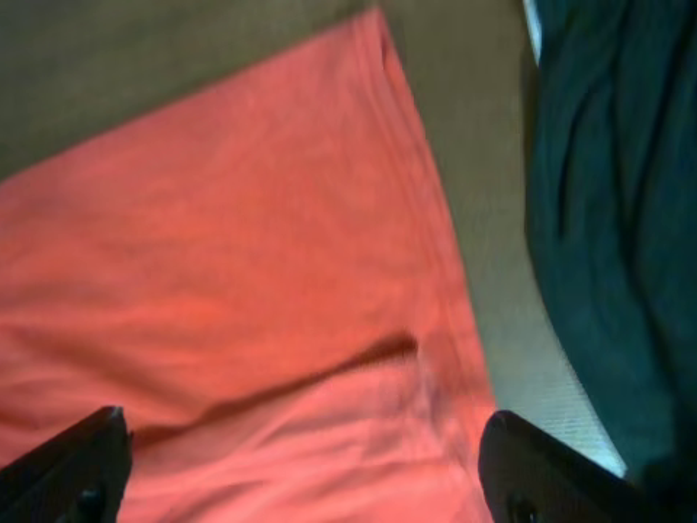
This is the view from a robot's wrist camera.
Your fingertips get to the dark garment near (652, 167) if you move the hand 16.9 cm right, 1.7 cm up and 15.6 cm forward.
